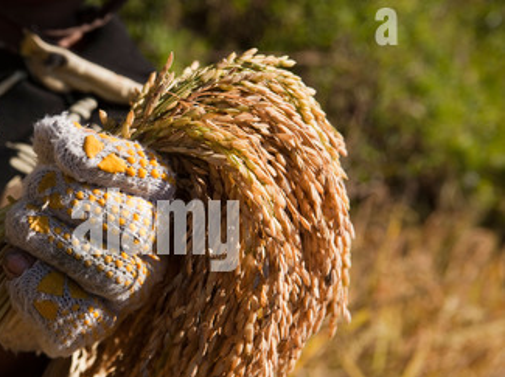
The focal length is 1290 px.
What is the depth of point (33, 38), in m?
0.690
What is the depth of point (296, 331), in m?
0.565
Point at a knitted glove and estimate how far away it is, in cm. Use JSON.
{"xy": [81, 242], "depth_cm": 54.3}
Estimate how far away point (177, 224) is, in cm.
56.6
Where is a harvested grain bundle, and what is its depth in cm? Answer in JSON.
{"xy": [271, 278], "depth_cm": 55.1}
